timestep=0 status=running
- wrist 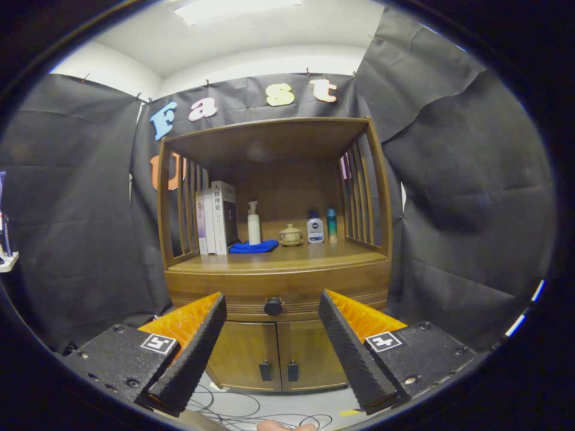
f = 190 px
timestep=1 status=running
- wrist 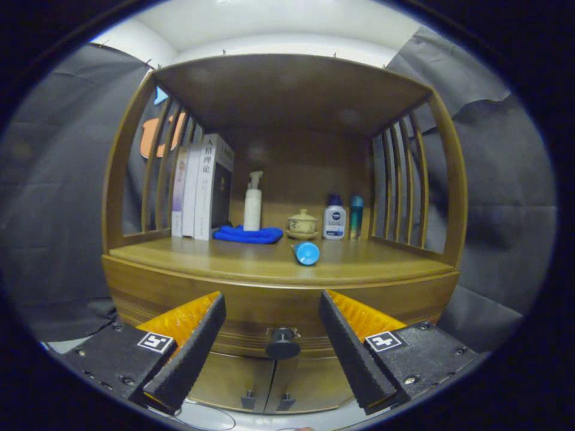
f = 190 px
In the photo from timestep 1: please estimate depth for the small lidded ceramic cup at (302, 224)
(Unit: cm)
The depth is 47.5 centimetres.
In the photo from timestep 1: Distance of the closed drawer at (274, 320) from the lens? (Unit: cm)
The closed drawer at (274, 320) sits about 18.6 centimetres away.
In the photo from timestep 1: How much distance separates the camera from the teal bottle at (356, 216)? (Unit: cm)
It's roughly 52.8 centimetres from the lens.
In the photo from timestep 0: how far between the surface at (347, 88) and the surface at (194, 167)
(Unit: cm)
That's roughly 123.2 centimetres.
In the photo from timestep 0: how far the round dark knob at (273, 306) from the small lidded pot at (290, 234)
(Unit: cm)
It comes to 34.3 centimetres.
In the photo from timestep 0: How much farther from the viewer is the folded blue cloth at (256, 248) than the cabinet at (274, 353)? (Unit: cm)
Close to 23.6 centimetres.
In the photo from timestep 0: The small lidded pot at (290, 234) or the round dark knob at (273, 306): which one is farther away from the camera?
Probably the small lidded pot.
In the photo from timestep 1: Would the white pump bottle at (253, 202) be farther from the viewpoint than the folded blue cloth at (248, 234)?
Yes
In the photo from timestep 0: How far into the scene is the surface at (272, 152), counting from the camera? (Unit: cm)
Estimated at 63.4 centimetres.
